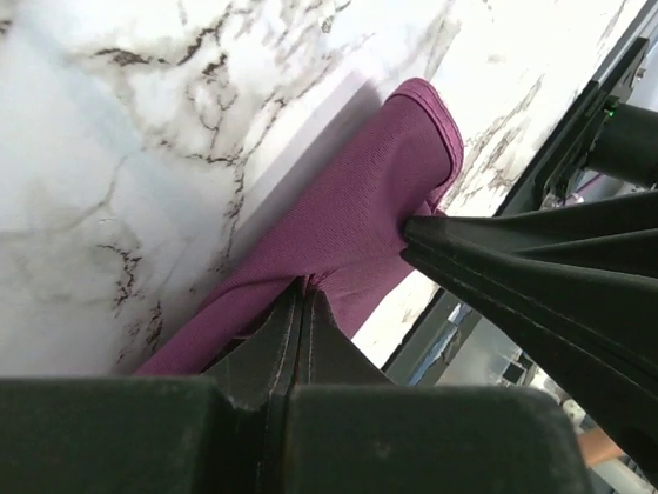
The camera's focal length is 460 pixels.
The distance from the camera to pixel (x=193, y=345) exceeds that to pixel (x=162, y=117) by 0.025m.
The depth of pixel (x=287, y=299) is 0.129m.
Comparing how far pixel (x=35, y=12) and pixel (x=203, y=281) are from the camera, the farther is pixel (x=203, y=281).
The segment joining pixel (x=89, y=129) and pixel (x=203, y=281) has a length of 0.056m.
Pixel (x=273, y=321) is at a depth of 0.112m.
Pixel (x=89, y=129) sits 0.088m from the camera.
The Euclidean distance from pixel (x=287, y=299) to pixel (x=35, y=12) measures 0.085m.
